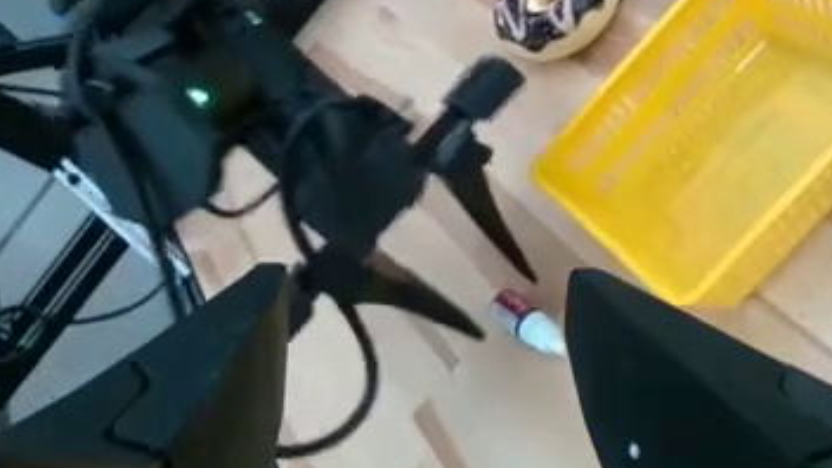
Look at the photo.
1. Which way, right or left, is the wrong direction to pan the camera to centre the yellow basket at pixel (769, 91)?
Left
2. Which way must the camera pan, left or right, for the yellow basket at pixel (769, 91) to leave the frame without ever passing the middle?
Left
